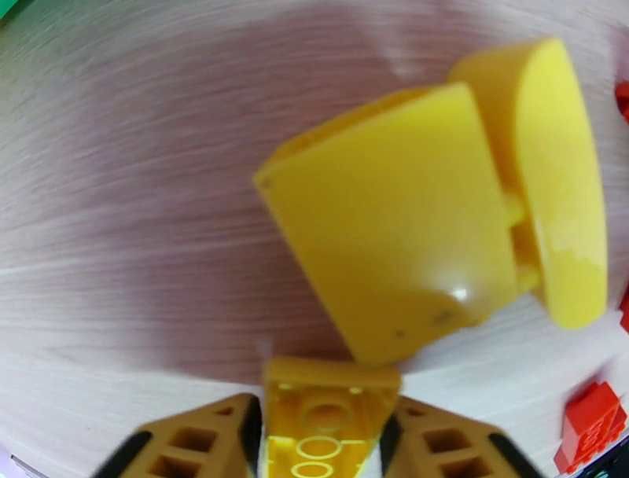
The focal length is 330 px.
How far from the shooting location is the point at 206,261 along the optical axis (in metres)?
0.081

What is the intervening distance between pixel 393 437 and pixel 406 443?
10 millimetres

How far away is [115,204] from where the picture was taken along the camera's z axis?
7.4 centimetres

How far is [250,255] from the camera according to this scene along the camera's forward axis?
8.0 centimetres

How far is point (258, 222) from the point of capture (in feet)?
0.252

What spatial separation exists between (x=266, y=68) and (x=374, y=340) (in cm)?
5.8

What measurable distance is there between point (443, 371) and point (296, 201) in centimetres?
8.6

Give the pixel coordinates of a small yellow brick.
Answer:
(327, 397)

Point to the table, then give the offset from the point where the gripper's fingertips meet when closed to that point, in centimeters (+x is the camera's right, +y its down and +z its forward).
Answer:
(118, 236), offset (-5.6, -5.1, -1.3)

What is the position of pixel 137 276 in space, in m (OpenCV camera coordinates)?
(-0.050, 0.008, 0.082)

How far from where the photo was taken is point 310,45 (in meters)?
0.061

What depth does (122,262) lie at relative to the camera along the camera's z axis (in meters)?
0.080

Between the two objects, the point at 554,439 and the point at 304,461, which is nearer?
the point at 304,461

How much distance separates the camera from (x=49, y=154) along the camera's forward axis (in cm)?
6.6

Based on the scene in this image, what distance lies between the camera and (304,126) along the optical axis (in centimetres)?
6.8

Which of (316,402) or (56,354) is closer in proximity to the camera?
(316,402)

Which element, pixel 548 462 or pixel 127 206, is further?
pixel 548 462

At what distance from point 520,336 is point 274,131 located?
10.1 centimetres

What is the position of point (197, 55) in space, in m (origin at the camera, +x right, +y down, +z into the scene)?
(-0.026, -0.042, 0.060)
